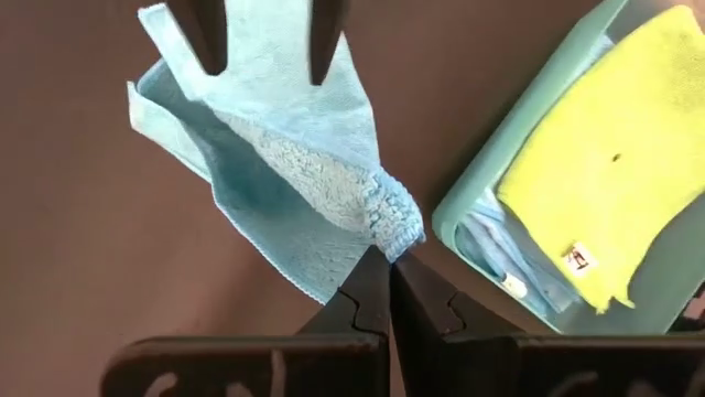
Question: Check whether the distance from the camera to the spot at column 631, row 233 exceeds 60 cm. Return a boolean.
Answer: False

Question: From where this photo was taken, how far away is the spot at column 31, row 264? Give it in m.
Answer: Approx. 0.261 m.

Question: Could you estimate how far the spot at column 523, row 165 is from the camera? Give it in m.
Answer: Approx. 0.265 m.

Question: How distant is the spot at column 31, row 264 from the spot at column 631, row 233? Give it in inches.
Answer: Approx. 18.6 in.

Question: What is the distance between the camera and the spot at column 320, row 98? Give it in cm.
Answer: Approx. 15.4 cm.

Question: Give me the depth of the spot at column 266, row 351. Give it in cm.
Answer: Approx. 3.5 cm.

